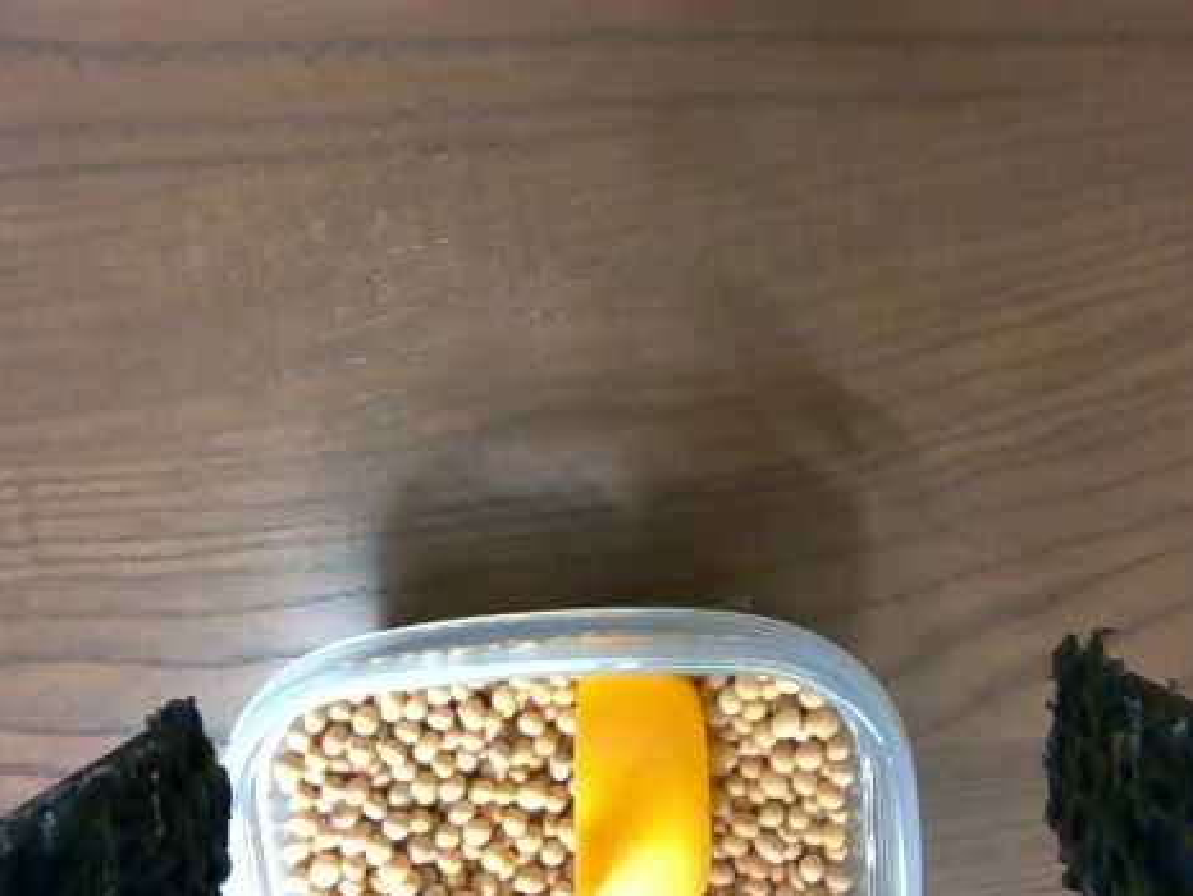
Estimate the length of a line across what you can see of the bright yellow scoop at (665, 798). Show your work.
Real span ≈ 3.3 cm
Edge pixels: (574, 798), (715, 798)
Apparent span = 715 - 574 = 141 px
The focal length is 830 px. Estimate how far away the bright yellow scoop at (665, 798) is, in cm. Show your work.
Depth = focal length × real span / apparent span = 830 × 3.3 / 141 = 19.4 cm
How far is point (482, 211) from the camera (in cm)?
23.7
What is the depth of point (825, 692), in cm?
18.5
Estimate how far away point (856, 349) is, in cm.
24.1
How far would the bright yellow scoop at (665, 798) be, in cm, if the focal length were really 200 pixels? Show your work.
Depth = focal length × real span / apparent span = 200 × 3.3 / 141 = 4.7 cm
